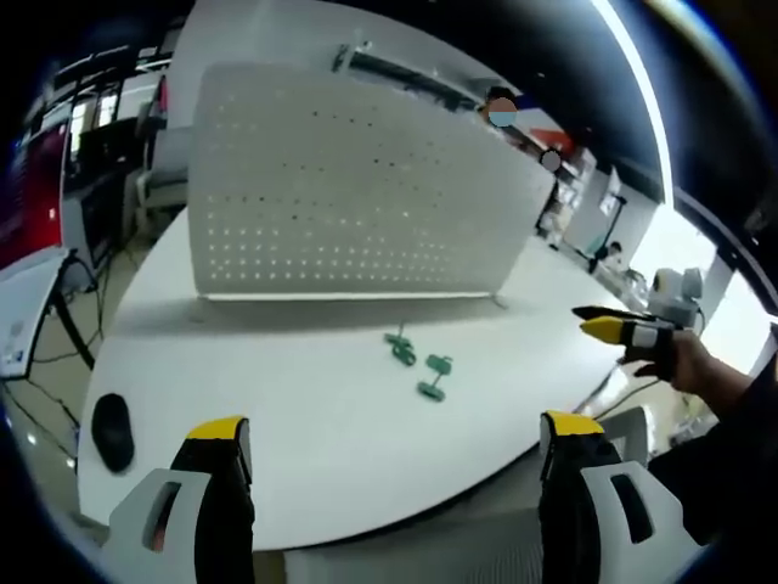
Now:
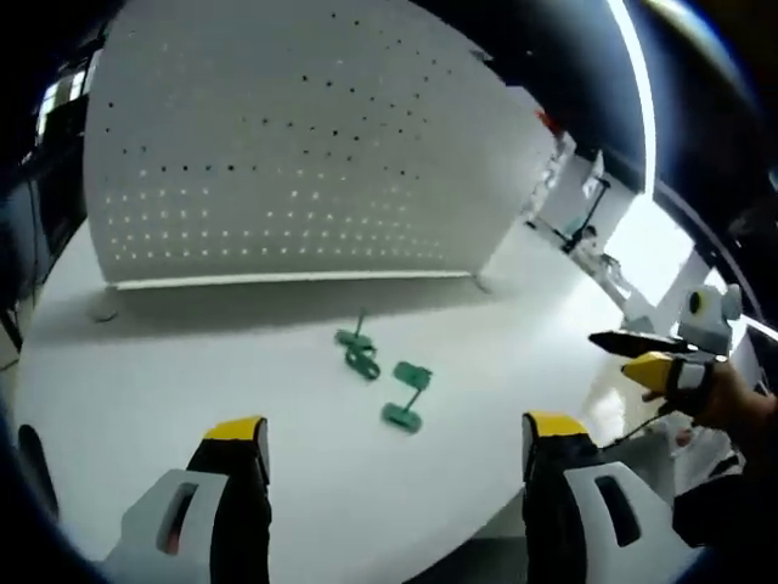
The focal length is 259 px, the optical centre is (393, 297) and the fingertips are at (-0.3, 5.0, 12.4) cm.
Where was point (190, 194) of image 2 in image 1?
[265, 231]
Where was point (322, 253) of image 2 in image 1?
[364, 278]
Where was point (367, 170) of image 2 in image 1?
[400, 213]
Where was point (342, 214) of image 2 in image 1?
[381, 246]
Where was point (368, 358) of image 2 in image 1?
[409, 351]
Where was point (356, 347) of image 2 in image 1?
[400, 344]
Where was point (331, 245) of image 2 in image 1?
[374, 270]
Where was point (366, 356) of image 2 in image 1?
[407, 350]
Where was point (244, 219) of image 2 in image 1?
[306, 251]
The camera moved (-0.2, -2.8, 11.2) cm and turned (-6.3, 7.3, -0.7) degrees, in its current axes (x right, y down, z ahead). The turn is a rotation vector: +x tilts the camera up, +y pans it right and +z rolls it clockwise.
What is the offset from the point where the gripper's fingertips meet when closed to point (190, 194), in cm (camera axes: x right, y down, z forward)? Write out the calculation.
Same point in image 1: (265, 231)
Lens distortion: too large to triangulate
Depth by eye ~ 19.1 cm
Right of the camera ~ -21.1 cm
Down from the camera ~ -10.8 cm
Offset = (right, down, depth) - fingertips = (-21.1, -10.8, 19.1) - (-0.3, 5.0, 12.4) = (-20.8, -15.8, 6.7) cm
Is that point where the fingertips would close? no
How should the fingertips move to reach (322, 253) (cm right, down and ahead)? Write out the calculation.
Same point in image 1: (364, 278)
Lens distortion: too large to triangulate
Depth by eye ~ 34.1 cm
Right of the camera ~ -9.6 cm
Down from the camera ~ -6.0 cm
Offset = (right, down, depth) - fingertips = (-9.6, -6.0, 34.1) - (-0.3, 5.0, 12.4) = (-9.3, -11.0, 21.7) cm
Is that point where the fingertips would close? no
